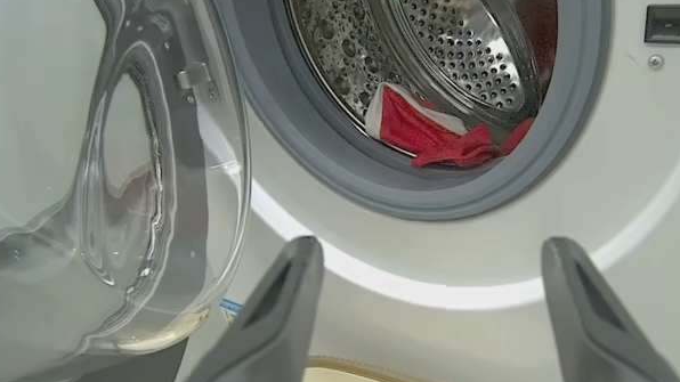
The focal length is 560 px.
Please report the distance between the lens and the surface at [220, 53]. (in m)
Somewhere near 0.352 m.
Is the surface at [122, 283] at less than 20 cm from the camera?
no
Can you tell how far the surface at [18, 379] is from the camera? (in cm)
Close to 25.3 cm.
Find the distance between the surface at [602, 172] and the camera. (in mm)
About 330 mm from the camera.
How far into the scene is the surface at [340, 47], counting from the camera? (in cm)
It's roughly 67.8 cm from the lens.
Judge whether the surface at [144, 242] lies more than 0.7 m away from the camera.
no
